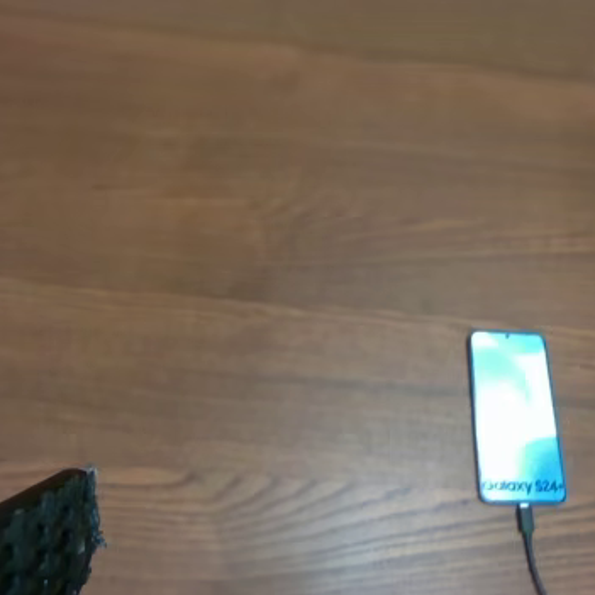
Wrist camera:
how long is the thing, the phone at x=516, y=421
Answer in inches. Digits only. 6.1
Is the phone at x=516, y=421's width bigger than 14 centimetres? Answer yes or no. no
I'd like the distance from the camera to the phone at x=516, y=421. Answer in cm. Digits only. 49.5
